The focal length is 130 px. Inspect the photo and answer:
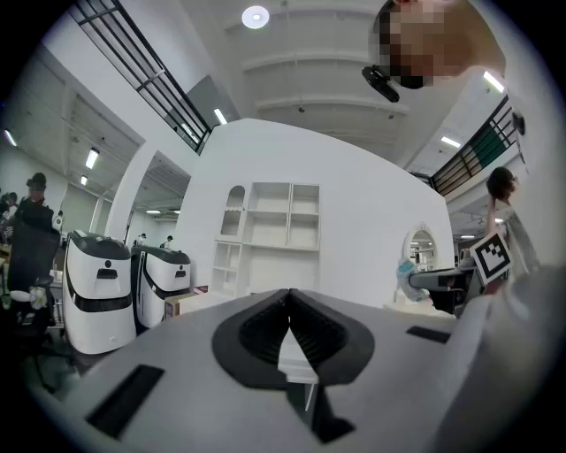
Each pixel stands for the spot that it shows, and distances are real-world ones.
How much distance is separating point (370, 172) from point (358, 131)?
418.7cm

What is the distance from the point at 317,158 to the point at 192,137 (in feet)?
7.90

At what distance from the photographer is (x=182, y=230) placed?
1.71 m

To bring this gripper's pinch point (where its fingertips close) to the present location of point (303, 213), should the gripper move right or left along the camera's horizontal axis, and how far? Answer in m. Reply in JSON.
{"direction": "right", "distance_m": 0.153}

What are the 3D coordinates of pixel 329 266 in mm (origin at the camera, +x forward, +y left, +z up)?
(1276, -439, -427)

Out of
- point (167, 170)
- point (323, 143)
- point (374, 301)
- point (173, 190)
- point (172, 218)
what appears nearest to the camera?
point (374, 301)

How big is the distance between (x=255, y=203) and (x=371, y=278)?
1480mm

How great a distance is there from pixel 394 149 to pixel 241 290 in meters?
6.85

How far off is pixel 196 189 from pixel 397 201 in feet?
9.35

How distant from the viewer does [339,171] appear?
154.6cm

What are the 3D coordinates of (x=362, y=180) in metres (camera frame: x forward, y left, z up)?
(1.472, -0.939, 0.540)

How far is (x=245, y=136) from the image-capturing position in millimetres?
2007

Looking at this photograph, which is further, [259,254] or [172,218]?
[172,218]

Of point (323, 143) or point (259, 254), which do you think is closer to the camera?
point (259, 254)

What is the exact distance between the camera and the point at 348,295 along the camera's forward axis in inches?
46.04

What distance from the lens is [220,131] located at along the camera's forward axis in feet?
7.33

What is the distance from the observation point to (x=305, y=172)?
160.5 centimetres

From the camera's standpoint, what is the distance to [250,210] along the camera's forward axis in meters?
1.25

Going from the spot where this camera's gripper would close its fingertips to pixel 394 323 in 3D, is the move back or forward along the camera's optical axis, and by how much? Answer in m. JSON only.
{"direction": "back", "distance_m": 0.060}

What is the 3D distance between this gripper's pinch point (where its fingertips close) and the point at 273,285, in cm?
132.7

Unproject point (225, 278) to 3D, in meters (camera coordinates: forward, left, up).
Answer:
(1.305, 0.656, -0.579)

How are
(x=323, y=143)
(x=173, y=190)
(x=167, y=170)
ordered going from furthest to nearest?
1. (x=173, y=190)
2. (x=167, y=170)
3. (x=323, y=143)

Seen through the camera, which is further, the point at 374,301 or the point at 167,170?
the point at 167,170

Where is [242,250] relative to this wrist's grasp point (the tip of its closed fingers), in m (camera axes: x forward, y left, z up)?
(1.062, 0.403, -0.187)

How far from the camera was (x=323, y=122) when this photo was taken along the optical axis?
407.4 centimetres

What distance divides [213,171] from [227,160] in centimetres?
28.4

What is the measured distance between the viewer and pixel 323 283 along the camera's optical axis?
4.068ft
